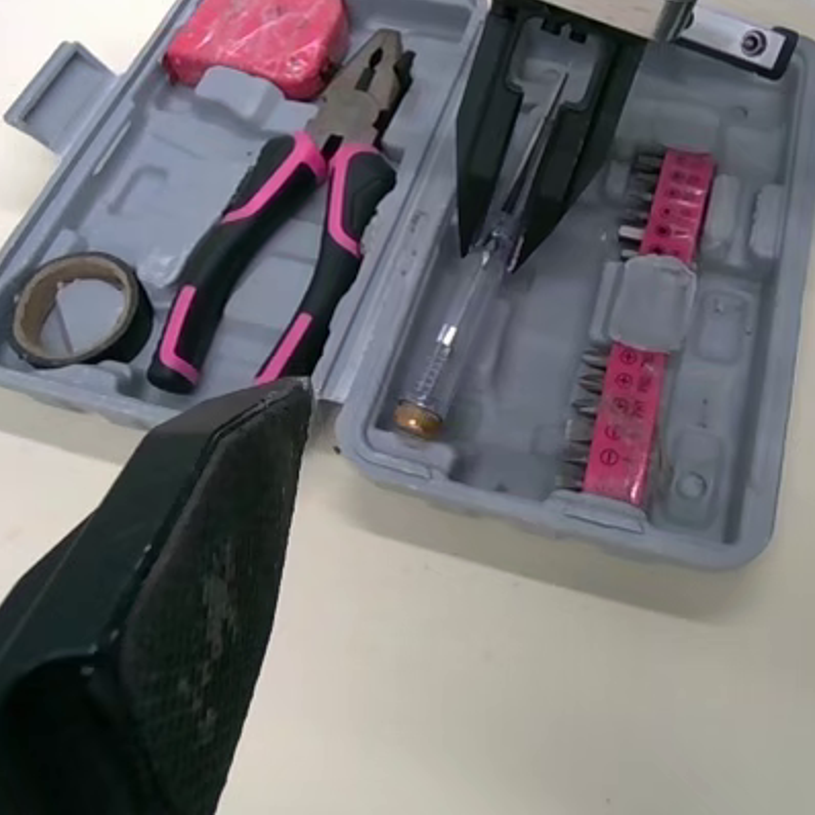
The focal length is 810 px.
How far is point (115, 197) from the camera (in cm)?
27.7
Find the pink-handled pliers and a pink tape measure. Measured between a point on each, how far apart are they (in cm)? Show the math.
Pink-handled pliers: at (250, 228), depth ≈ 26.0 cm
Pink tape measure: at (254, 23), depth ≈ 30.3 cm
Offset across the image ≈ 8.4 cm
Depth offset = 30.3 - 26.0 = 4.3 cm
Straight-line distance = √(offset across the image² + depth offset²) = √(8.4² + 4.3²) = 9.4 cm
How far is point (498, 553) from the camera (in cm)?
22.0
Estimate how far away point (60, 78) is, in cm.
27.6
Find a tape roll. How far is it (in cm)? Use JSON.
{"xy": [80, 308], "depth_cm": 25.2}
